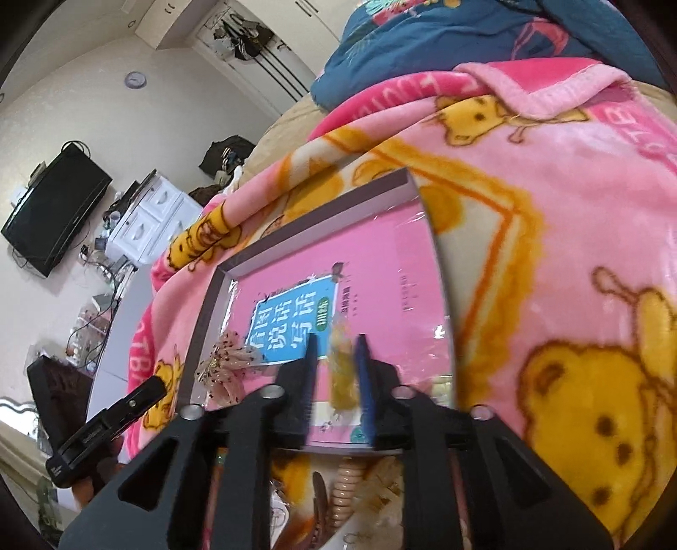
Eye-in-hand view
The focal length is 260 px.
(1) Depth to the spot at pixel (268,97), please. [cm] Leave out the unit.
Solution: 262.9
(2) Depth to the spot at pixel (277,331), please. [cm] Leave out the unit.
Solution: 25.9
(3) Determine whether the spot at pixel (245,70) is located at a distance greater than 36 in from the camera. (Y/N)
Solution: Y
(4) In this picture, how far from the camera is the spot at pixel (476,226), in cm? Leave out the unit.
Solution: 18.8
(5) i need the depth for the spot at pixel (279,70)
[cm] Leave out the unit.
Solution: 228.0
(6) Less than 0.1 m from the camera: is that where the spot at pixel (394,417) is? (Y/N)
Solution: Y
